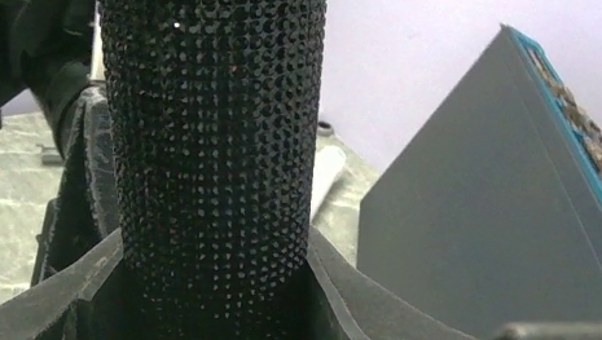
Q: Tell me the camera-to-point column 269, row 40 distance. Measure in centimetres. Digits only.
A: 8.8
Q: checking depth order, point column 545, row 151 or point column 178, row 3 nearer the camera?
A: point column 178, row 3
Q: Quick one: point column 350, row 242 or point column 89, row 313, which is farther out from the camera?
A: point column 350, row 242
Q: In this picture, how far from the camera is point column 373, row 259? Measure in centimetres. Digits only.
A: 64.4
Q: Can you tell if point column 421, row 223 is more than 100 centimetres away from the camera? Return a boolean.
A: false
